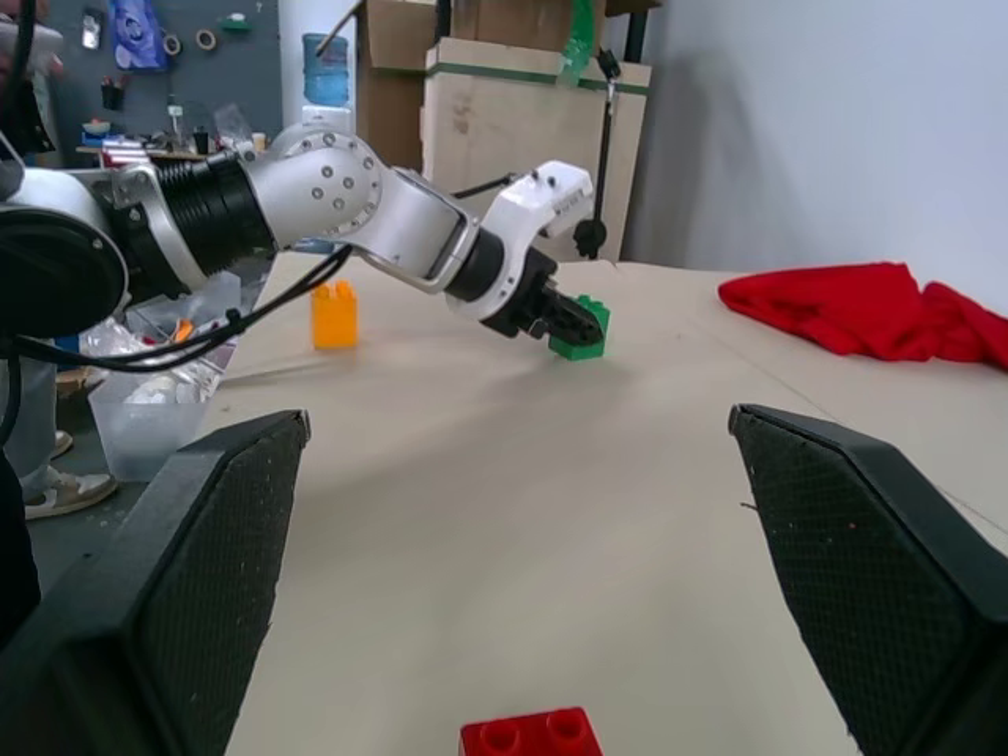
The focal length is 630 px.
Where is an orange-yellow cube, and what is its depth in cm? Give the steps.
Pixel: (334, 312)
Edges: (311, 314), (358, 314)
Span in pixels = 358 - 311 = 47 px
True span ≈ 3.3 cm
Depth = focal length · true span / span in pixels = 630 · 3.3 / 47 = 44.2 cm
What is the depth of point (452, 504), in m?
0.290
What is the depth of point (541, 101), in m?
1.163
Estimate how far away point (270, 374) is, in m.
0.407
